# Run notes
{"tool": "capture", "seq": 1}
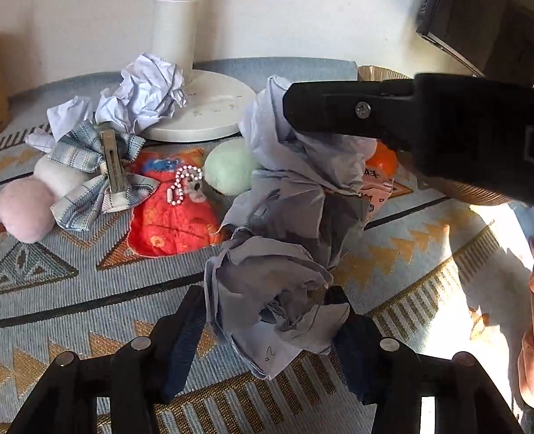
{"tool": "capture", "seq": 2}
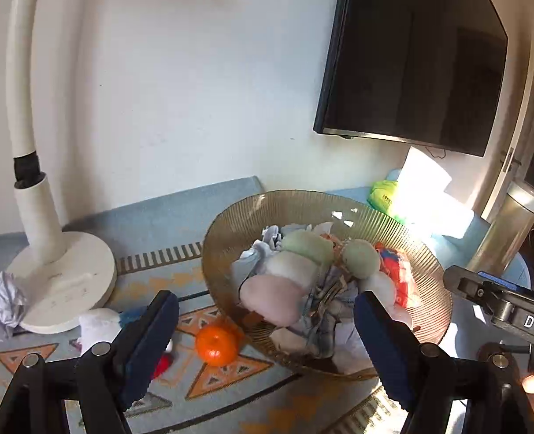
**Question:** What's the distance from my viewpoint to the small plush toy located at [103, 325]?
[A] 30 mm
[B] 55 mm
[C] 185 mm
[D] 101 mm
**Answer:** C

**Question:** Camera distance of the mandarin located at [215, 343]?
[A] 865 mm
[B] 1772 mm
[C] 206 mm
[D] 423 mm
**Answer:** C

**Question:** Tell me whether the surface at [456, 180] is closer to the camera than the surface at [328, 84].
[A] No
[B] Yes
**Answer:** A

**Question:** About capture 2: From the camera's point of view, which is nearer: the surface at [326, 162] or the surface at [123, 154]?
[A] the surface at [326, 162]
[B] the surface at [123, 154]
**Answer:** B

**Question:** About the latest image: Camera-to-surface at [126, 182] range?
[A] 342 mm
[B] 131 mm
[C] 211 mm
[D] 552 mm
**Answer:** A

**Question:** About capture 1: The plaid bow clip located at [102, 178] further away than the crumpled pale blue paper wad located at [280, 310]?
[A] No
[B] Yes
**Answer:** B

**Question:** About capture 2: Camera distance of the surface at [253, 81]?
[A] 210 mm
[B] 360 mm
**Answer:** B

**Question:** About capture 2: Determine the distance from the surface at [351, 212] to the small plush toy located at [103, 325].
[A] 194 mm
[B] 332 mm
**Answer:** B

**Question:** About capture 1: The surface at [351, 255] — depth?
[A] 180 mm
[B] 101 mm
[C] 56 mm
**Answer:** A

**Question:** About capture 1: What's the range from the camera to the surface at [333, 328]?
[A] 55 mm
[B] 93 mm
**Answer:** B

